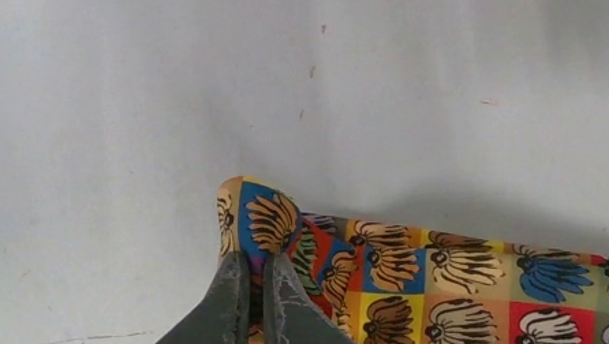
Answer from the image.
Query: Where along the depth axis is the spot at pixel (441, 159), counting from the camera? Report lengths in cm. Tell me briefly.
Result: Maybe 18.5 cm.
Query: The spot at pixel (153, 41) — depth? Report lengths in cm. Tell me briefly.
Result: 22.0 cm.
Query: I want to know how far the spot at pixel (70, 49) is from the spot at pixel (153, 41). Report lengths in cm. Answer in a sentence.
Result: It's about 3.8 cm.
